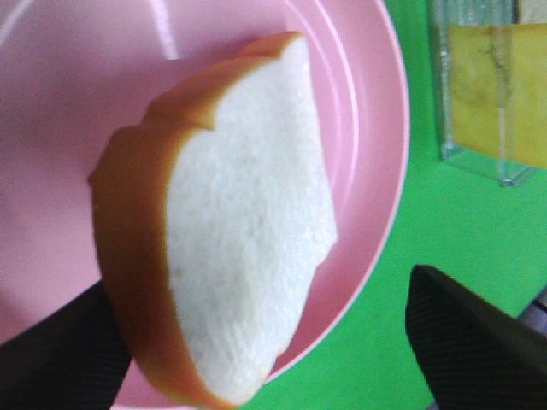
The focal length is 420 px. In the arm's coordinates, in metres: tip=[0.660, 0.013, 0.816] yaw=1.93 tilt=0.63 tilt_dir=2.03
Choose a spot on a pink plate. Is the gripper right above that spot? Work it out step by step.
Pink plate: pixel (84, 64)
Spot straight below the gripper: (169, 220)
Offset right in the picture ≈ -0.025 m
Offset up in the picture ≈ 0.062 m
Picture right, in the arm's axes = (cos(yaw), sin(yaw)) = (cos(1.93), sin(1.93)) = (-0.352, 0.936)
Picture up, in the arm's axes = (-sin(yaw), cos(yaw)) = (-0.936, -0.352)
Move = offset right × picture right + offset up × picture up = -0.025 × (-0.352, 0.936) + 0.062 × (-0.936, -0.352) = (-0.049, -0.045) m
Goal = tip + move = (0.660, 0.013) + (-0.049, -0.045) = (0.611, -0.032) m
Distance to move = √((-0.049)² + (-0.045)²) = 0.067 m
Lined up (within 0.02 m)? 0.067 ≥ 0.02, so no
